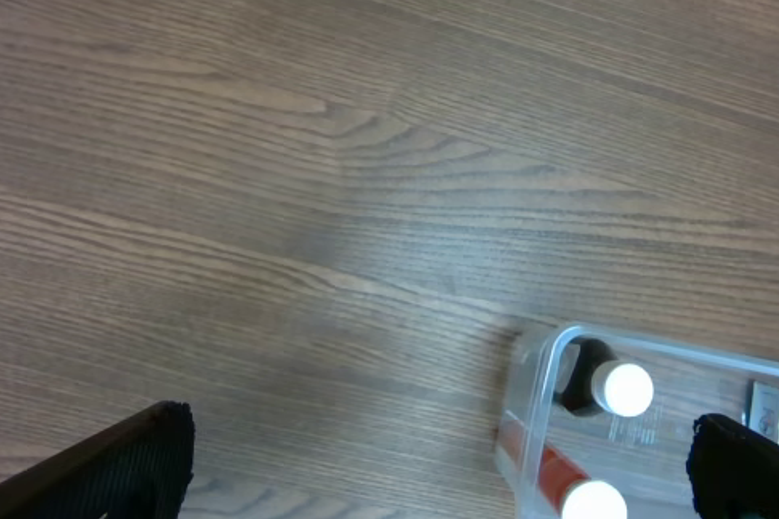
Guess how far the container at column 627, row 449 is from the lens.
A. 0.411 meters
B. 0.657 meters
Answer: A. 0.411 meters
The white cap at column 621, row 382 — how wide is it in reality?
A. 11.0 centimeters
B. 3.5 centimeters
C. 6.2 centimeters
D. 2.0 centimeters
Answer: B. 3.5 centimeters
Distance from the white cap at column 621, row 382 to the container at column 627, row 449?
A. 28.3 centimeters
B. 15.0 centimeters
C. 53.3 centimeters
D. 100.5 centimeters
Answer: B. 15.0 centimeters
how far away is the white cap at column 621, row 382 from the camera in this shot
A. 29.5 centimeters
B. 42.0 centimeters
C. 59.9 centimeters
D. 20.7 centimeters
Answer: A. 29.5 centimeters
